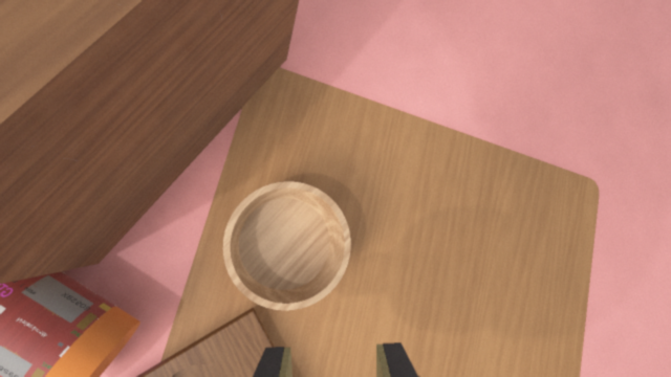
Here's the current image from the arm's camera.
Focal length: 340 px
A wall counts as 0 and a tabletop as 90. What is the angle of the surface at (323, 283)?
10 degrees.

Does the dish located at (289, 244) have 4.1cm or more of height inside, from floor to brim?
No.

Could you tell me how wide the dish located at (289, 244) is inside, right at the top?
6.7cm.

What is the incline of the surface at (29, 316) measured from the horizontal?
26 degrees.

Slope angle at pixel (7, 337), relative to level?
1 degree.

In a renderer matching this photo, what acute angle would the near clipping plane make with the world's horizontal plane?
16 degrees.

